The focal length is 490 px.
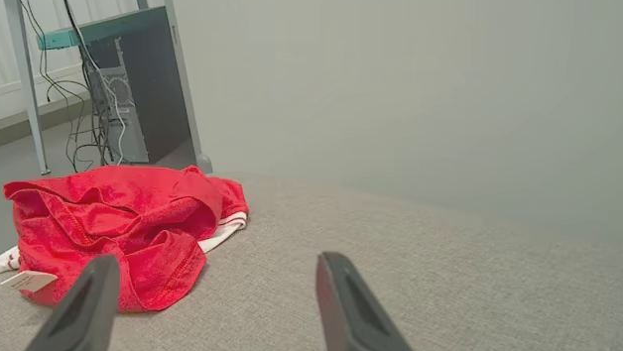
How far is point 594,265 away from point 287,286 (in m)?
0.202

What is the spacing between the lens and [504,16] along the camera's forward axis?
626mm

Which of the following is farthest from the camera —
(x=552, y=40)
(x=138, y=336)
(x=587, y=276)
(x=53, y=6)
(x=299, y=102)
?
(x=53, y=6)

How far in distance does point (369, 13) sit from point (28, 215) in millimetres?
520

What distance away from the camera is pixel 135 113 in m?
1.636

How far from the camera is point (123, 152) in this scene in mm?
1685

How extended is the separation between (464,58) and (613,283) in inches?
15.47

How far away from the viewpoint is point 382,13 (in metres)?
0.705

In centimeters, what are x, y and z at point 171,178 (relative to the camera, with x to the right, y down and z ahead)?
(-13.3, 0.2, 45.1)

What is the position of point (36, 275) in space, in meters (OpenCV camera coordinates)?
(-0.205, 0.073, 0.331)

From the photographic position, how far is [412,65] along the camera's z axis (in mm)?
706

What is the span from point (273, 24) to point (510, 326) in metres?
0.637

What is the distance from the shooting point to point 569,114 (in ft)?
2.041

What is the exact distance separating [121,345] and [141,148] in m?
1.491

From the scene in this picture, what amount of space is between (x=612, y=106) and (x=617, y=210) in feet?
0.394

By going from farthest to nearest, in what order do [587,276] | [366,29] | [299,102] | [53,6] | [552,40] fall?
[53,6], [299,102], [366,29], [552,40], [587,276]

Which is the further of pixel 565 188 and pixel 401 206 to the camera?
pixel 565 188

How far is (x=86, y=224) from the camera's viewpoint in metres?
0.381

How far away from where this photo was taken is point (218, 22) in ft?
2.870

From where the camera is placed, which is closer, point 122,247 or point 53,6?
point 122,247

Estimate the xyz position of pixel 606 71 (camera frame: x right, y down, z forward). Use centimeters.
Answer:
(30.2, -10.6, 59.0)

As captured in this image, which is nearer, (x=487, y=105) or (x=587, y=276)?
(x=587, y=276)

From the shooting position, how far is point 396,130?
2.470ft
